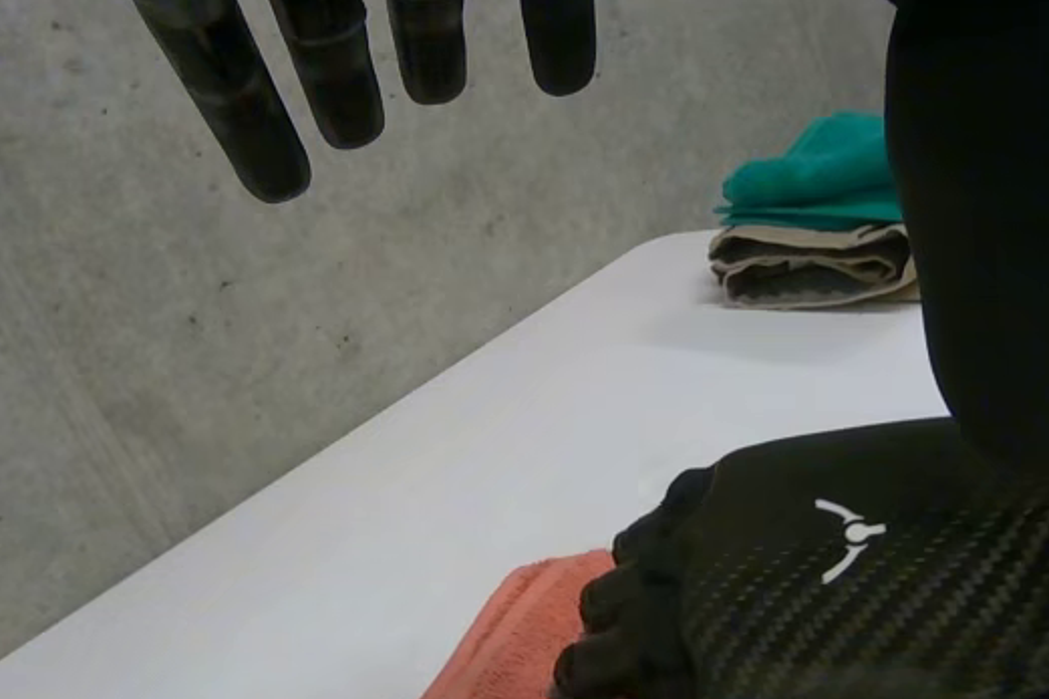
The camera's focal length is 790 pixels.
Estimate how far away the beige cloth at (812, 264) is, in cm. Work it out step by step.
Actual size ≈ 5.9 cm
Endpoints: (812, 229), (813, 306)
Apparent size = √((813 - 812)² + (306 - 229)²) = 77 px
Distance from the camera = focal length × actual size / apparent size = 790 × 5.9 / 77 = 60.5 cm
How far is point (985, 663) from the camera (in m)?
0.148
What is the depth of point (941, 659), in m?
0.151
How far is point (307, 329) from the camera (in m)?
0.697
